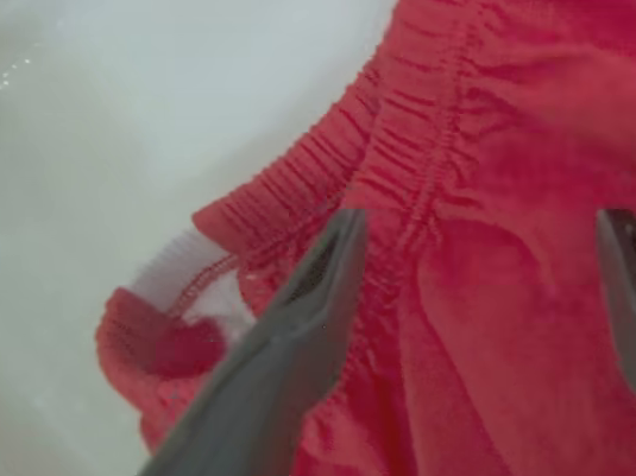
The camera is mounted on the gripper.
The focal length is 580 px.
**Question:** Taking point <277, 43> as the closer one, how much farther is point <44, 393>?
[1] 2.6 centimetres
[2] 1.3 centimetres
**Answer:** 1

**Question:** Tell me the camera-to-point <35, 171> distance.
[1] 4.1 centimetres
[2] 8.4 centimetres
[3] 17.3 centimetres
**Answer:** 3

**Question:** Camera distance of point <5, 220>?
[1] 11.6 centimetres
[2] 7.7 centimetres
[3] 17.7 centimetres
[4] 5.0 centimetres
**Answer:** 3

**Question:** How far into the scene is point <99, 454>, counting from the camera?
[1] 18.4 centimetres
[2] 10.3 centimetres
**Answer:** 1

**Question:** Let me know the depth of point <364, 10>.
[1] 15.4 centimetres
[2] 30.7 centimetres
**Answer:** 1

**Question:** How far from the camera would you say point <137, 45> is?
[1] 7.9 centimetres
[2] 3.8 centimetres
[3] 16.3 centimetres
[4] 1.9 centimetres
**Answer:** 3

